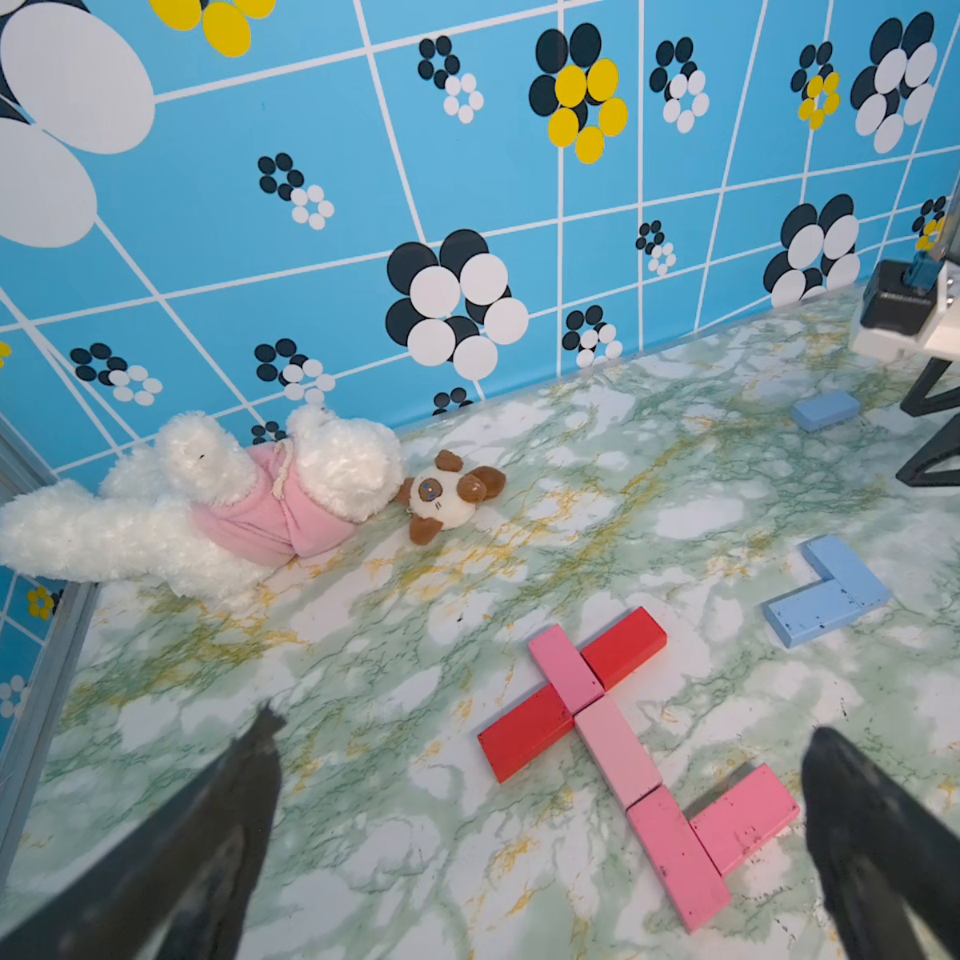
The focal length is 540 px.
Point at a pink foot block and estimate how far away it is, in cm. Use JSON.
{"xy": [753, 811], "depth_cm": 32.1}
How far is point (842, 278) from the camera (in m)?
0.80
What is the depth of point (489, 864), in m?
0.33
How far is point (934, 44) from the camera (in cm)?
63.7
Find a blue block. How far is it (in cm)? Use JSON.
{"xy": [822, 411], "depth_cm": 56.1}
